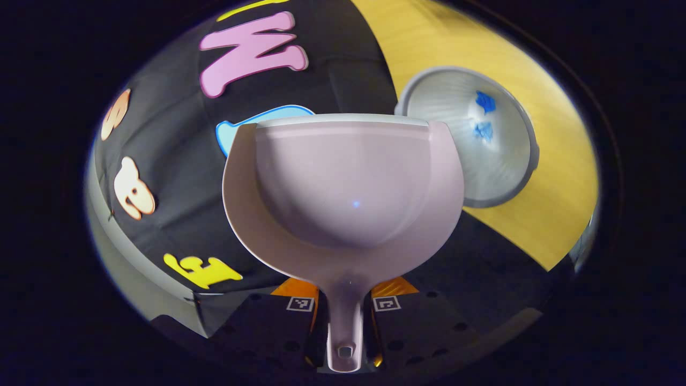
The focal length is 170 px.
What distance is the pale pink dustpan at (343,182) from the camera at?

146 mm.

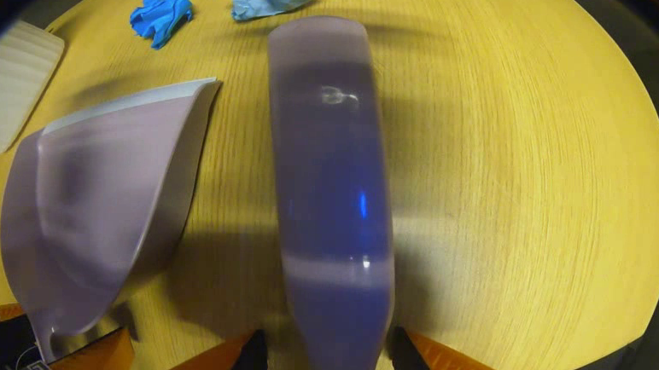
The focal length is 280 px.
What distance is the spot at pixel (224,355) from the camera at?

100 mm.

